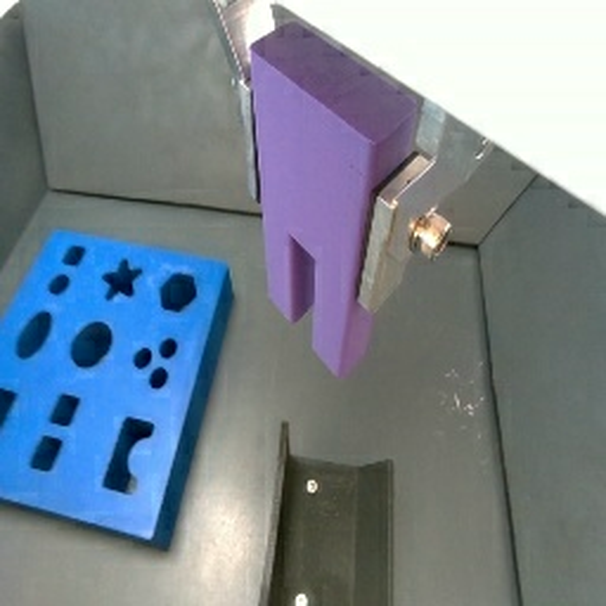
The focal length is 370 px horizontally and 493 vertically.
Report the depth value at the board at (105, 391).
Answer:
36.7 cm
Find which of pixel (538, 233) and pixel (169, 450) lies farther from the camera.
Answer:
pixel (538, 233)
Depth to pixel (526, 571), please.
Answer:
32.8 cm
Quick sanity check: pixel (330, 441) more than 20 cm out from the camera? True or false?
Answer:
true
